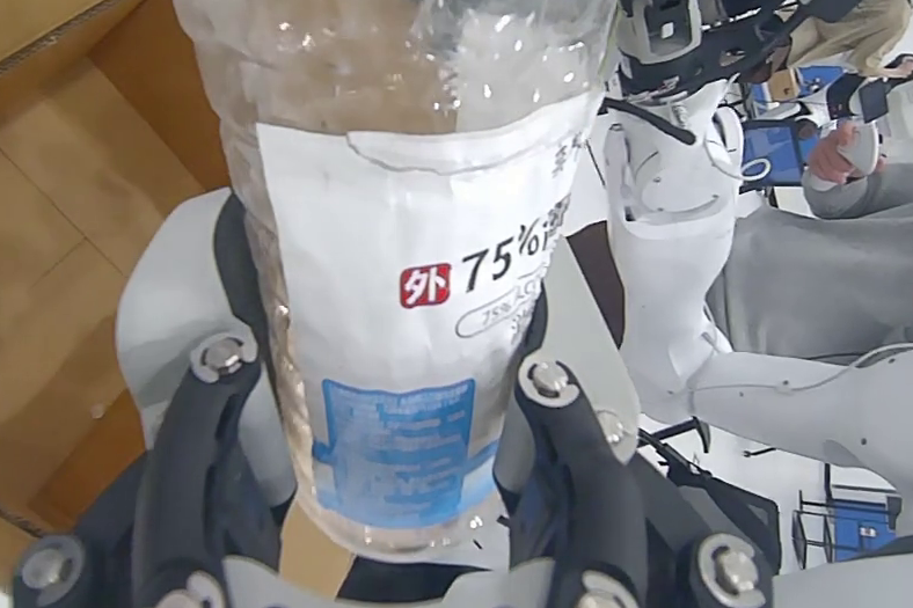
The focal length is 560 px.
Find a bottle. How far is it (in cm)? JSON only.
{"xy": [389, 34], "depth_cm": 6.4}
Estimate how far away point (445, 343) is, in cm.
8.7
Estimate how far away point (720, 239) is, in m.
0.519
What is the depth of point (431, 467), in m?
0.106
